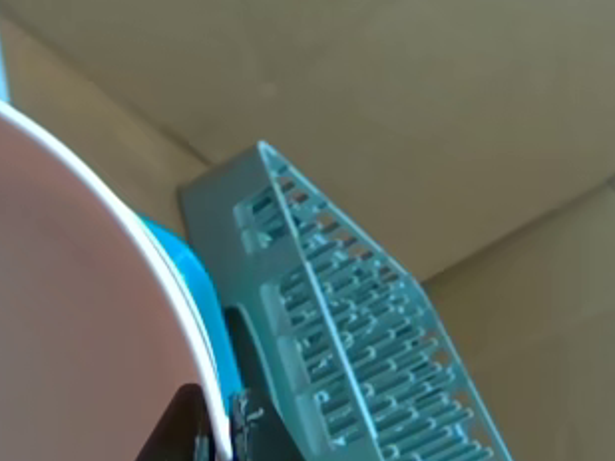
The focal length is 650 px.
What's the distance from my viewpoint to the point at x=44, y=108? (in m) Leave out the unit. 0.518
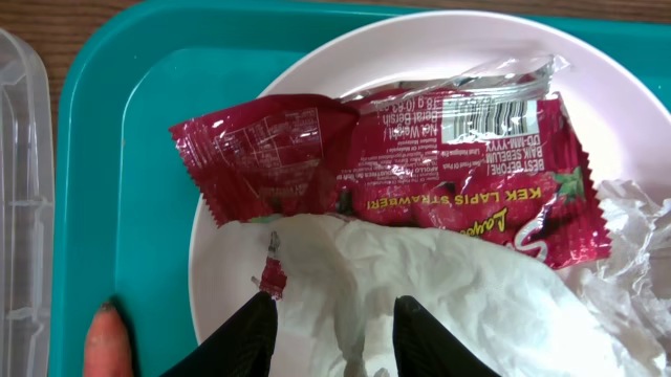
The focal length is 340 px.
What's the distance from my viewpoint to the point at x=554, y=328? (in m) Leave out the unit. 0.089
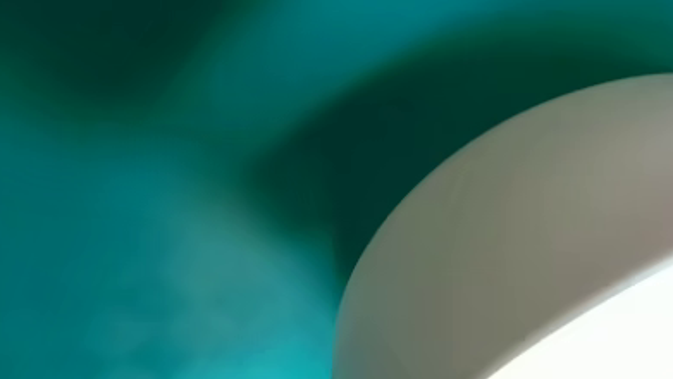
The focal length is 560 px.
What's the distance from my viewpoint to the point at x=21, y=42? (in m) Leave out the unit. 0.080
